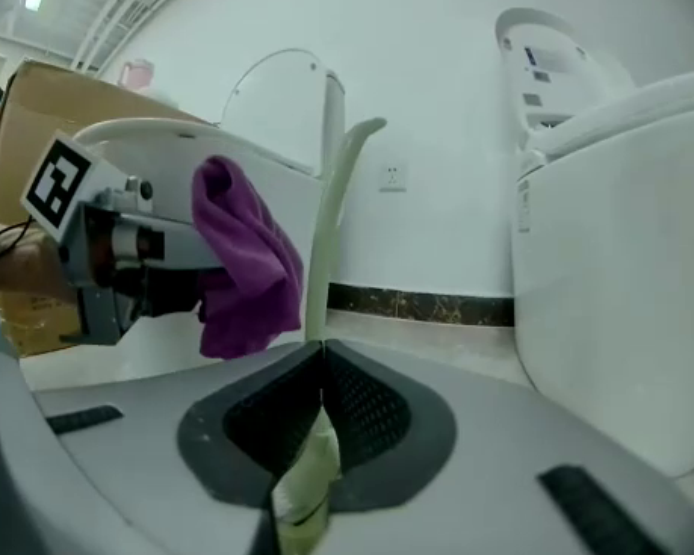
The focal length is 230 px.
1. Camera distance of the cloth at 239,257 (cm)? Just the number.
13.4
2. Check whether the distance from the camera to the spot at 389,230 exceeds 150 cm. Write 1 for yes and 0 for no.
0
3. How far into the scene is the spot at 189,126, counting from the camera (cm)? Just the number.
17.7
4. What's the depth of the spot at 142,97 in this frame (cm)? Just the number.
32.6
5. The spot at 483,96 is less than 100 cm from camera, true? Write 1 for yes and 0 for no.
1
